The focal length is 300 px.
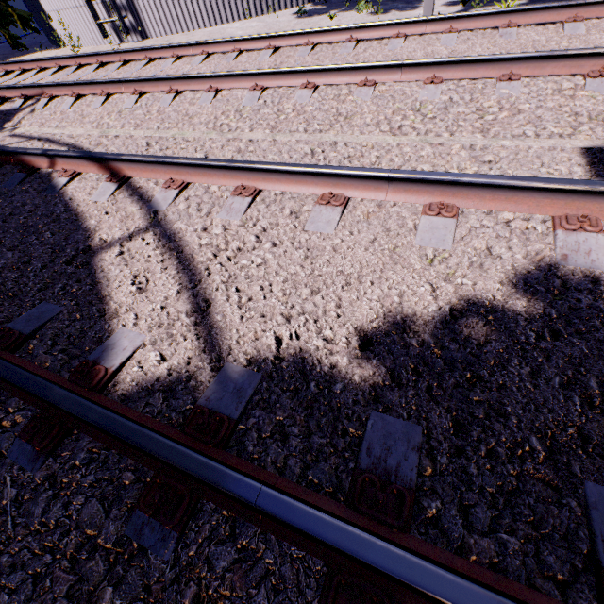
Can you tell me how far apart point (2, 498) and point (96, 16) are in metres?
13.7

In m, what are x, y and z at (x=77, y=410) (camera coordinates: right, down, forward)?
(-0.98, 0.47, 1.33)

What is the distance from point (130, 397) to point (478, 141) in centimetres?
362

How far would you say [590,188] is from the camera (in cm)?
175

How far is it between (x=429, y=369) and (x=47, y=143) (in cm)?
589

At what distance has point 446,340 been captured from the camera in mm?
1524

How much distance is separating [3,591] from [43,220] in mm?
2921

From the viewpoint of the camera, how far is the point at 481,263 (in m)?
1.79

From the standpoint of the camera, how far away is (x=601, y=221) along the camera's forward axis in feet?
6.05

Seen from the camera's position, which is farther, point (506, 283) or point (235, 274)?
point (235, 274)

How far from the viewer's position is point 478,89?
10.9 feet

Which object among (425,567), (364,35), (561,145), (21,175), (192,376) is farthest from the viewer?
(364,35)

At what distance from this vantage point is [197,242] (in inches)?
92.3

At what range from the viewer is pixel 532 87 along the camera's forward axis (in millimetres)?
3119

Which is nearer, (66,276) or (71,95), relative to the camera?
(66,276)

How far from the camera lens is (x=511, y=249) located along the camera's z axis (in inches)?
71.7

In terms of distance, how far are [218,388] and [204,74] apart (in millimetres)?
5002

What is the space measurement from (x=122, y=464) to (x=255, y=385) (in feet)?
2.21

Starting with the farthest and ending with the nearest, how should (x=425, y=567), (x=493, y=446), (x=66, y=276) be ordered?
(x=66, y=276), (x=493, y=446), (x=425, y=567)

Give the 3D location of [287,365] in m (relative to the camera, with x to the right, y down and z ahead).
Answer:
(-0.08, 0.33, 1.57)

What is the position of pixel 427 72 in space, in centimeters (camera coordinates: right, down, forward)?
(148, -270, 355)

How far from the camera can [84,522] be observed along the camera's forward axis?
1.24 m

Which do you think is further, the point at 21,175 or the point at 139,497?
the point at 21,175
